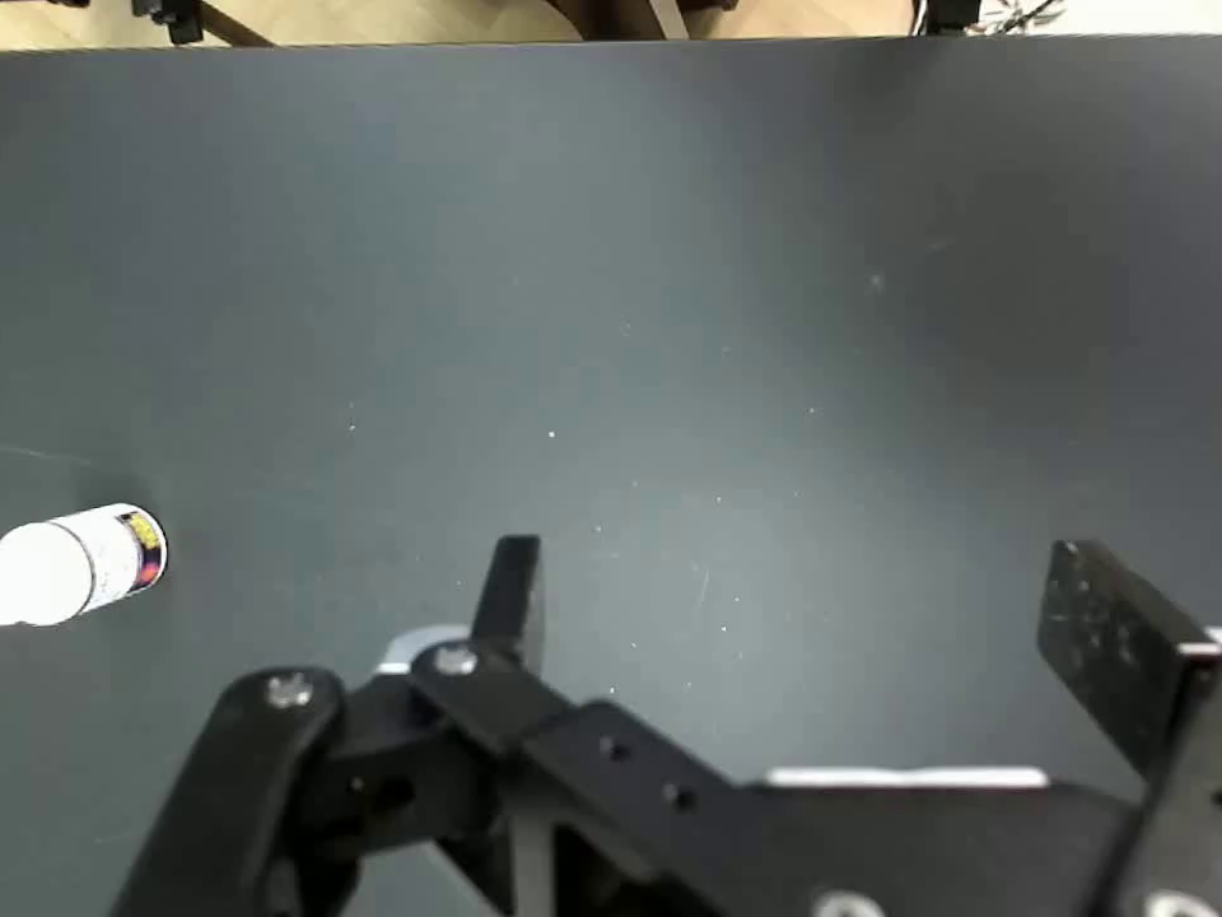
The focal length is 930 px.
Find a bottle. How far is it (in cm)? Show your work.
Position in the image: (74, 562)
Edges: (52, 519), (76, 615)
Size in the image = √((76 - 52)² + (615 - 519)²) = 99 px
Real size ≈ 5.6 cm
Distance from the camera = focal length × real size / size in the image = 930 × 5.6 / 99 = 52.6 cm
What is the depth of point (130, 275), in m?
0.56
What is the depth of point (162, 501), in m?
0.58
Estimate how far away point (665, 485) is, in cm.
52.4
